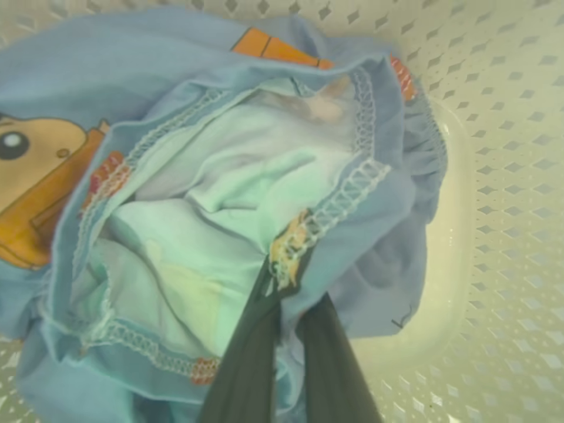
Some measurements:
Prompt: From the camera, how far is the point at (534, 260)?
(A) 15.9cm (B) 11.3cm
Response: A

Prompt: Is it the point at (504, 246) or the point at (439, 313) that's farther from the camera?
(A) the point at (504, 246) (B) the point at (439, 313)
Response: B

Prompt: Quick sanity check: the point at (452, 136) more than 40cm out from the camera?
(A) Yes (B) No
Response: B

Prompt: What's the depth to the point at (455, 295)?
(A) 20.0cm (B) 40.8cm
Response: A

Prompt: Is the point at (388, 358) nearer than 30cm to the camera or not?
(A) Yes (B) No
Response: A

